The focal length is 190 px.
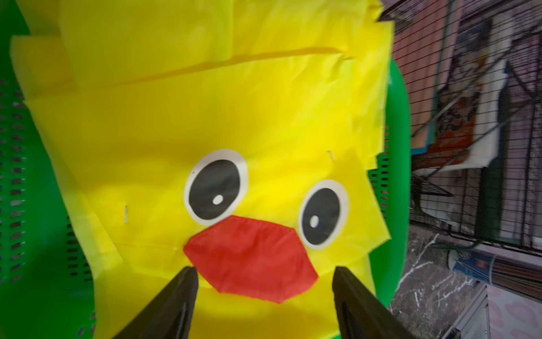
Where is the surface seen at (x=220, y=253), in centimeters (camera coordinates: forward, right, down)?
(14.3, -3.4, 6.0)

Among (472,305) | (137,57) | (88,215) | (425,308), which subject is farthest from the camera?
(472,305)

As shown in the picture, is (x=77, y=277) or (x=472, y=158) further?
(x=472, y=158)

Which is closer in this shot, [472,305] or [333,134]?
[333,134]

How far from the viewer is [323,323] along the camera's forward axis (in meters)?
0.16

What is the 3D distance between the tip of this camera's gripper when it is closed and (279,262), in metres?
0.07

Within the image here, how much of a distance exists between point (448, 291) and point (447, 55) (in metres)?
0.57

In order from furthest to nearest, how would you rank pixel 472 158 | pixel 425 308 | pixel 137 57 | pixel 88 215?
pixel 425 308 > pixel 472 158 > pixel 88 215 > pixel 137 57

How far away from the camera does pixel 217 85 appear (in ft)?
0.37

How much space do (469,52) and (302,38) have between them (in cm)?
34.3

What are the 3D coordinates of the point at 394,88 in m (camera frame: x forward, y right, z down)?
(0.200, 0.136, -0.079)

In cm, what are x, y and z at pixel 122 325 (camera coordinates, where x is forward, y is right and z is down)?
(12.2, -9.2, 9.5)

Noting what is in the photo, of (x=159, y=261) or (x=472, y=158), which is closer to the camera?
(x=159, y=261)

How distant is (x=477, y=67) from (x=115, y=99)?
1.429 feet

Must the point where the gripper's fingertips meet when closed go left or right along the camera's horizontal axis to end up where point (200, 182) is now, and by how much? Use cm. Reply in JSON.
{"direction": "left", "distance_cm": 4.5}

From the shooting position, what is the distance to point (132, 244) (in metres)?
0.13

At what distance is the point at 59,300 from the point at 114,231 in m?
0.09

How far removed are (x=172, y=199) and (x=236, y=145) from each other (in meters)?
0.06

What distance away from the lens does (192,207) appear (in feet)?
0.44

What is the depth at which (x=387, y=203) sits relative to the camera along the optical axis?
0.736 feet

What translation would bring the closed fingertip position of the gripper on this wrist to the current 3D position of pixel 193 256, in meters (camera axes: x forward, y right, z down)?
(0.043, -0.053, 0.009)

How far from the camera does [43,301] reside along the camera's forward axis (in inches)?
5.67

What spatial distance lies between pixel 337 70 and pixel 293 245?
5.09 inches

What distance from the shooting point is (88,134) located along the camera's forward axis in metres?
0.10

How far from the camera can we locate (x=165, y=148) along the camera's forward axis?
11.9 centimetres

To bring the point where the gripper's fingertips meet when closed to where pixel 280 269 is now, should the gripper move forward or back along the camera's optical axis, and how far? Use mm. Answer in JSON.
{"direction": "forward", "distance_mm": 61}

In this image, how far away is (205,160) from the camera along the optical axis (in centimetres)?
12.7
